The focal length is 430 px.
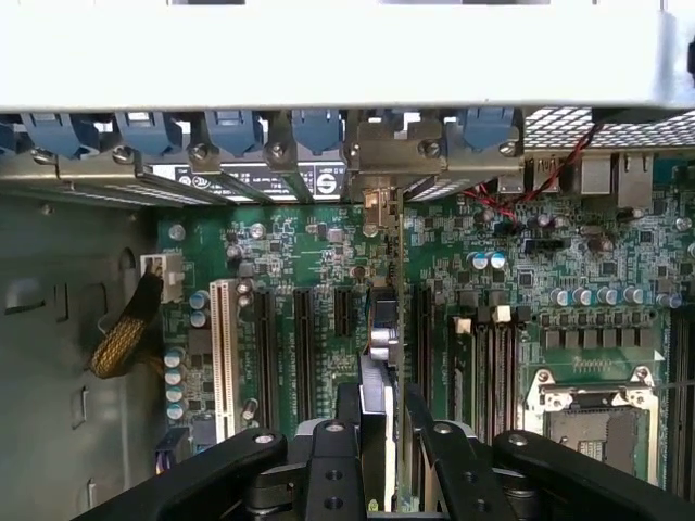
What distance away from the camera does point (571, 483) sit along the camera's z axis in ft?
0.281

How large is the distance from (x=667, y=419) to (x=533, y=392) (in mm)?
80

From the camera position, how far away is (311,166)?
118 millimetres

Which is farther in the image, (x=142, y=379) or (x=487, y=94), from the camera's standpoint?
(x=142, y=379)

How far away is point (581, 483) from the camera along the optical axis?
84mm

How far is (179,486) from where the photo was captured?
0.265 ft

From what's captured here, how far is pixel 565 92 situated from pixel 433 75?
0.023 metres

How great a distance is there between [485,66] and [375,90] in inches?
0.75

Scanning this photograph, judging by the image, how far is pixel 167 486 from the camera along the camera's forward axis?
8.1 centimetres

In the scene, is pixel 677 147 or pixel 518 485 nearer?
pixel 518 485

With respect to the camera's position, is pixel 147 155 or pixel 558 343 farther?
pixel 558 343

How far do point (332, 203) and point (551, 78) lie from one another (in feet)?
0.513

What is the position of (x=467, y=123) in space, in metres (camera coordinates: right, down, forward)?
(0.029, -0.034, 0.101)

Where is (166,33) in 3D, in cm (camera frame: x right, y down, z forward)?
(-2.9, -3.7, 6.8)

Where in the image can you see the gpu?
[378, 327]

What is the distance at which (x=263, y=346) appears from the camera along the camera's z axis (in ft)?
0.724

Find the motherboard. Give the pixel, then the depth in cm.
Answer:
(520, 272), 22.7 cm

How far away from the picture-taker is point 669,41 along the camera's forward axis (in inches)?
2.85

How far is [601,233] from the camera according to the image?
0.227m
